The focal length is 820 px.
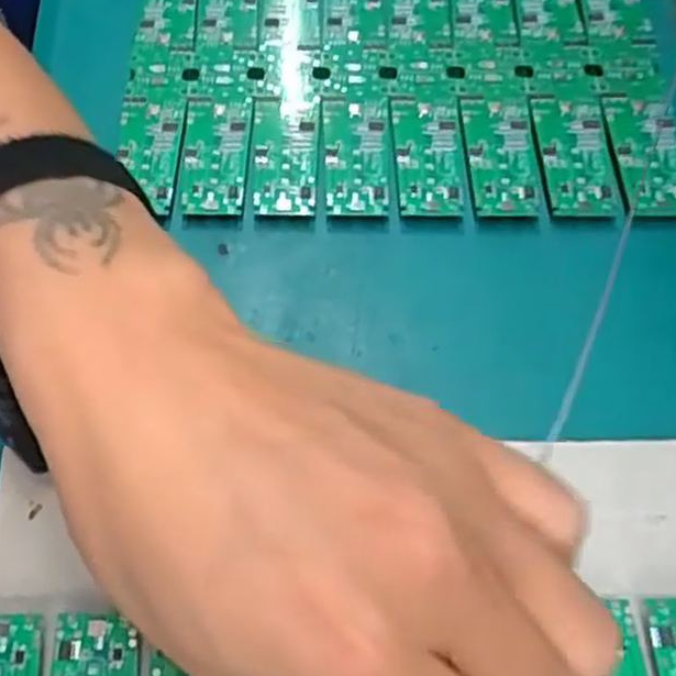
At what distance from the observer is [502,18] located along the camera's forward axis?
0.366 metres

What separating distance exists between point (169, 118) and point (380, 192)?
0.097 m

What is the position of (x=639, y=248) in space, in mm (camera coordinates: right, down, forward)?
(114, -35, 323)

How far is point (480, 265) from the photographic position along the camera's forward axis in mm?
331

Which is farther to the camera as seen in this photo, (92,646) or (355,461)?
(92,646)

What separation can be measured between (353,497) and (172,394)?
0.045 meters

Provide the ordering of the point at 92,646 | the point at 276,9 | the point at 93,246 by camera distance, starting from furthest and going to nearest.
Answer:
the point at 276,9 > the point at 92,646 > the point at 93,246

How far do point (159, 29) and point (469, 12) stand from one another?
0.142 meters

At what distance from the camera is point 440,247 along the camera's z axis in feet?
1.080

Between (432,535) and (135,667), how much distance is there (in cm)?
13.1

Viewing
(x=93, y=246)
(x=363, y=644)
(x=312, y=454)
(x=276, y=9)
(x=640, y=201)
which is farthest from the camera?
(x=276, y=9)

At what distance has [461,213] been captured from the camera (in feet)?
1.061

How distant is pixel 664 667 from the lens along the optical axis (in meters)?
0.254

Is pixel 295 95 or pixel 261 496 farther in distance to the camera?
pixel 295 95

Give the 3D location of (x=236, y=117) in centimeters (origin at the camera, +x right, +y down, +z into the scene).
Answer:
(-4.3, -9.5, 34.0)

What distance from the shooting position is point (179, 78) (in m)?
0.349

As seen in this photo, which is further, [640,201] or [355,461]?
[640,201]

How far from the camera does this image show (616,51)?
358mm

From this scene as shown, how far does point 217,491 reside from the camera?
0.543 ft

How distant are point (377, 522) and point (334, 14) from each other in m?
0.275

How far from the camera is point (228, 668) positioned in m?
0.159

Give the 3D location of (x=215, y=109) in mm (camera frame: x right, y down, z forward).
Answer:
(-53, -98, 341)

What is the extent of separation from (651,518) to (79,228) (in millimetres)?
202
